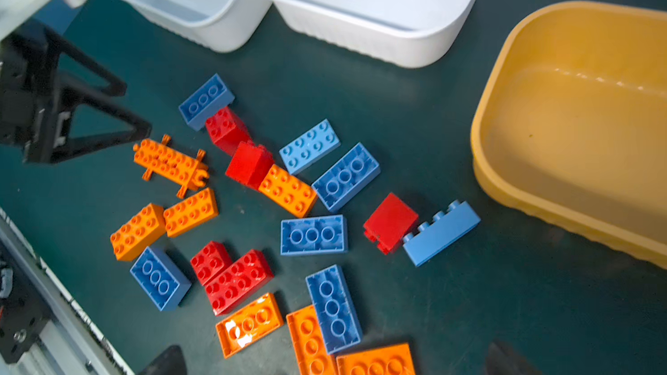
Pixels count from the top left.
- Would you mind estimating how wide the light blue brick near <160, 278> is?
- roughly 4.3 centimeters
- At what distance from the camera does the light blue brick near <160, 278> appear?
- roughly 33.6 centimeters
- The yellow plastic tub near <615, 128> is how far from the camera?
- roughly 27.0 centimeters
